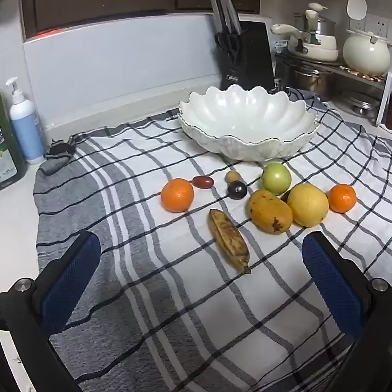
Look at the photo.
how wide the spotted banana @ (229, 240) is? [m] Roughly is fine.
0.03 m
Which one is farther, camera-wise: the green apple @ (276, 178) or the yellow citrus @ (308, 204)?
the green apple
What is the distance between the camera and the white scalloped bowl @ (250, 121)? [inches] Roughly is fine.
22 in
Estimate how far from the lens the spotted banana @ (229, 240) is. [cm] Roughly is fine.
27 cm
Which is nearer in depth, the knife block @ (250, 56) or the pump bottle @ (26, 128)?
the pump bottle
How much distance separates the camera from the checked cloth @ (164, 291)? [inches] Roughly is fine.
9 in
